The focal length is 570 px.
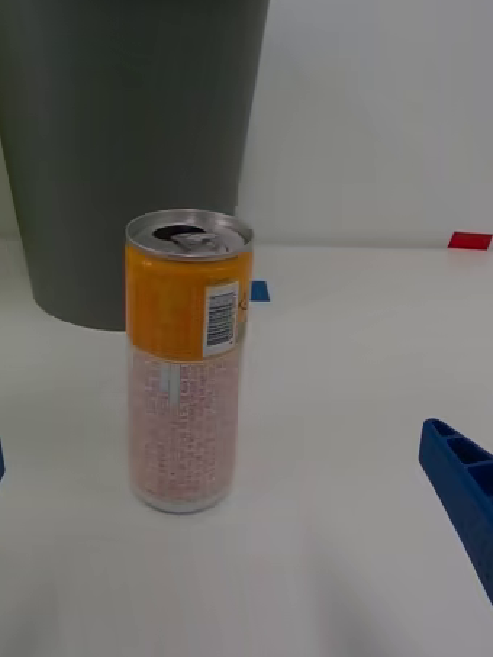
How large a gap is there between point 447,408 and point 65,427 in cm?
22.9

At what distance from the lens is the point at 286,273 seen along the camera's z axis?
20.43 inches

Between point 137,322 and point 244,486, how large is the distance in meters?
0.113

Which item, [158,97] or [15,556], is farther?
[158,97]

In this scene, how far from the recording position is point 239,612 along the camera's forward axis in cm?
23.5

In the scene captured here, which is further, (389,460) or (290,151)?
(290,151)

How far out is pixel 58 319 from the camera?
1.361 feet

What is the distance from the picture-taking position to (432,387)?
1.248 ft

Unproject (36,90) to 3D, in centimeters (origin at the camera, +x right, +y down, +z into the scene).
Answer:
(-12.3, -14.0, 31.6)

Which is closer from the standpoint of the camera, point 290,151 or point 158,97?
point 158,97

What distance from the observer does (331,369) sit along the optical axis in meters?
0.390

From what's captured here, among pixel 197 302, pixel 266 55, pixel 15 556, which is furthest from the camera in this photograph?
pixel 266 55

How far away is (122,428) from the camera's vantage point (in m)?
0.320

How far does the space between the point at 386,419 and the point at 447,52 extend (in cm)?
34.6

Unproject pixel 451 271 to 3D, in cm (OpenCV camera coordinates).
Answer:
(19.4, -5.5, 54.8)

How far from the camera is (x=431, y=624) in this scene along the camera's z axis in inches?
9.40

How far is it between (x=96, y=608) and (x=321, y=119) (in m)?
0.436

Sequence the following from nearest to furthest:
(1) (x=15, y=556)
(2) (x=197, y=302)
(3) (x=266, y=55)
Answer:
1. (2) (x=197, y=302)
2. (1) (x=15, y=556)
3. (3) (x=266, y=55)

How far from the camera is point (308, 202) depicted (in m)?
0.559

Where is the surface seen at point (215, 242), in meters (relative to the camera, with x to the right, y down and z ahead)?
(-0.012, -0.033, 0.219)

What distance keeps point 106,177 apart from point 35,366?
0.129 m

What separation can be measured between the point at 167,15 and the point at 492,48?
0.341 metres

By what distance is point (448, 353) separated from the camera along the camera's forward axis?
1.378 feet
